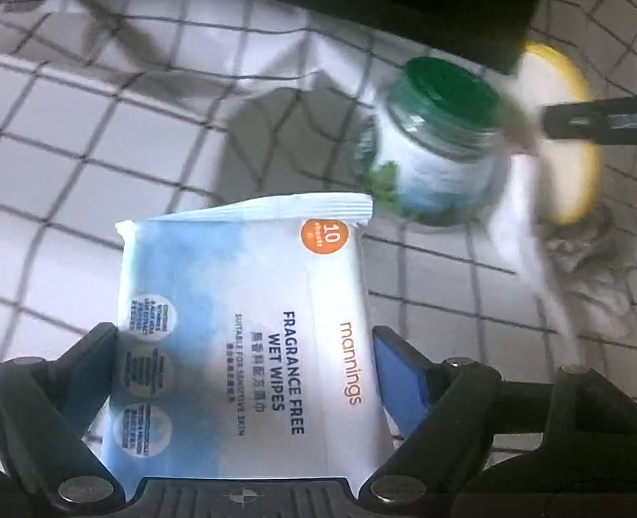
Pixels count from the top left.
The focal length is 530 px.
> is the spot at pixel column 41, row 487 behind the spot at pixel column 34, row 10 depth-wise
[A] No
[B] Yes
A
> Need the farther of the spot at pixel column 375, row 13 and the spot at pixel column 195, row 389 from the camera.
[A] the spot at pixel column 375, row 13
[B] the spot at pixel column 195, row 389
A
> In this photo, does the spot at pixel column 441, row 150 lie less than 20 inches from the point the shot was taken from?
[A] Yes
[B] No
A
